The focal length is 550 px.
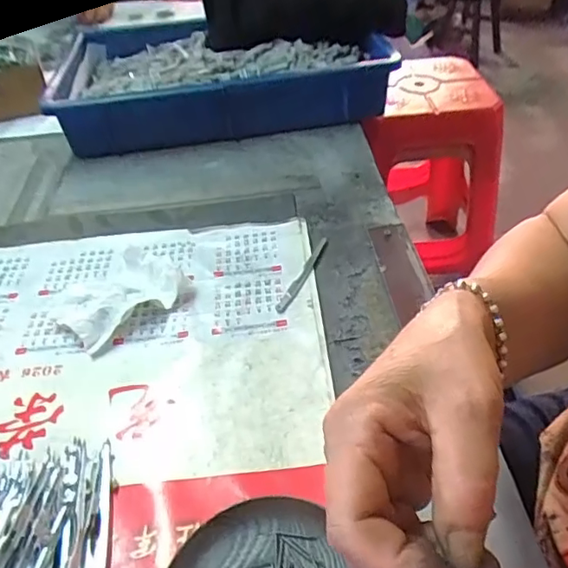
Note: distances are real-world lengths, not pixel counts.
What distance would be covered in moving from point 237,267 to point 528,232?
251mm

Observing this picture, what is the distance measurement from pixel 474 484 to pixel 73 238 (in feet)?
1.613

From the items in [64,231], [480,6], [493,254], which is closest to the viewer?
[493,254]

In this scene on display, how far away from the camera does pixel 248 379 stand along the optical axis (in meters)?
0.413

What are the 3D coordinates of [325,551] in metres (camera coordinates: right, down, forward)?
(0.023, 0.148, 0.306)

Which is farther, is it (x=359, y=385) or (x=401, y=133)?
(x=401, y=133)

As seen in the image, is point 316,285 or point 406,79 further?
point 406,79

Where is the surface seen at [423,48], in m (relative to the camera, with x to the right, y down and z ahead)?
(0.584, -0.986, 2.306)

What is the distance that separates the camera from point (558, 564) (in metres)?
0.364

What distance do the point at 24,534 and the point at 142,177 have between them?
1.480ft

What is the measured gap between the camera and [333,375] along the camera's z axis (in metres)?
0.410

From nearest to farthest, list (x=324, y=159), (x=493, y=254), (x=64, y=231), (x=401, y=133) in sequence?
(x=493, y=254) < (x=64, y=231) < (x=324, y=159) < (x=401, y=133)

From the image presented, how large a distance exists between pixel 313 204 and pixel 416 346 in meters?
0.379

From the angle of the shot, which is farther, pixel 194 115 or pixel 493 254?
pixel 194 115

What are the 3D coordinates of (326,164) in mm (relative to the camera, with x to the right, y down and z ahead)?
(50, -138, 641)

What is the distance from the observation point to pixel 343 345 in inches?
16.98

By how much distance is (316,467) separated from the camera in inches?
13.97

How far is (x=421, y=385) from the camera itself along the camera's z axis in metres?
0.215

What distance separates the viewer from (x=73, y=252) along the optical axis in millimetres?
558

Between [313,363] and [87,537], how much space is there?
0.621ft

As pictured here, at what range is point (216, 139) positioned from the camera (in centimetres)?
71.4

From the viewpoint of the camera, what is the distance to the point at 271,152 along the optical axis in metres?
0.679

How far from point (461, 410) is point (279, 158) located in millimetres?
507
